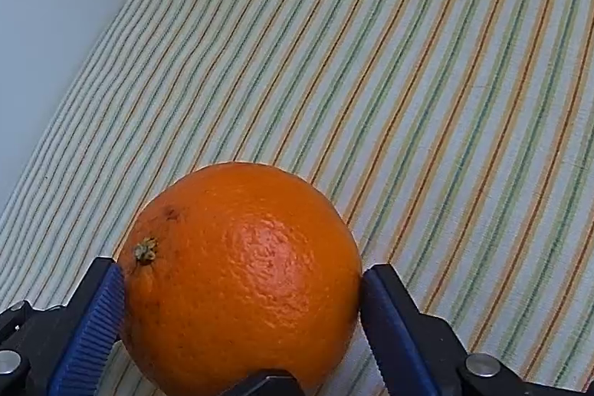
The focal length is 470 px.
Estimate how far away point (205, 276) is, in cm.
10.1
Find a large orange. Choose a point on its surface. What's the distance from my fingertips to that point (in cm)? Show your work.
Where the fingertips would meet: at (241, 280), depth ≈ 12.9 cm
Large orange: at (241, 266), depth ≈ 10.1 cm
Ahead = object depth - fingertip depth = 10.1 - 12.9 = -2.8 cm
Right of the fingertips ≈ 0.0 cm
Down from the fingertips ≈ -1.1 cm
Straight-line distance = √(ahead² + right² + down²) = √((-2.8)² + 0.0² + (-1.1)²) = 3.0 cm
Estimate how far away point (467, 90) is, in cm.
13.2
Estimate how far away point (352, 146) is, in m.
0.148
